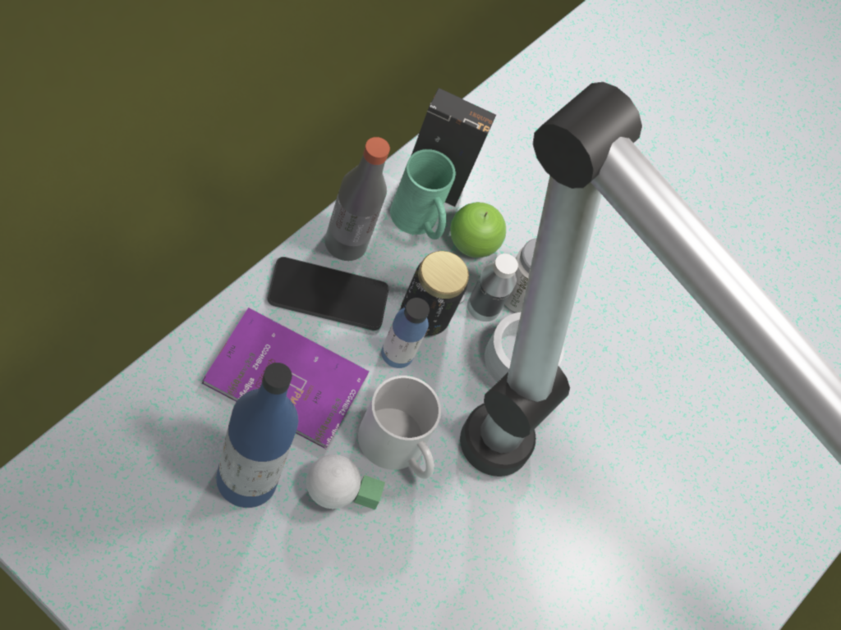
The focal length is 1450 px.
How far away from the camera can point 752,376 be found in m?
2.026

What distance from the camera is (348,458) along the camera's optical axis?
5.861ft

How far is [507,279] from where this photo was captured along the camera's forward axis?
189.1 cm

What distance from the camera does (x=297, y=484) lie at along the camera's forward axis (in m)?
1.805

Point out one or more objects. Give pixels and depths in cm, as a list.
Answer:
- jar (438, 288): 184.3 cm

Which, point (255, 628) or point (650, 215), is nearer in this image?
point (650, 215)

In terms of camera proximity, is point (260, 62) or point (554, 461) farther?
point (260, 62)

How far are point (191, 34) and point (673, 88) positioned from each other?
1359 mm

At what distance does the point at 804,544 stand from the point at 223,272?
1.437m

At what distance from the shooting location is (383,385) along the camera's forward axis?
1.789 meters

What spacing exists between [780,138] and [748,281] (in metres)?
0.950

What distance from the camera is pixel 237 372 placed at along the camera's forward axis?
1847 mm

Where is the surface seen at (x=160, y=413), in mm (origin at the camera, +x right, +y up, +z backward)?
(-325, -124, -1810)

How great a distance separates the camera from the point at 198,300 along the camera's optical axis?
291.6 cm

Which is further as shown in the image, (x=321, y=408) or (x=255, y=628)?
(x=321, y=408)

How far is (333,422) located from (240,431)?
0.247 m

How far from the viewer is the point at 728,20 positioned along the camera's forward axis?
2.339m

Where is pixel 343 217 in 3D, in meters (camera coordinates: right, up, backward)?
(-0.100, 0.127, -1.888)
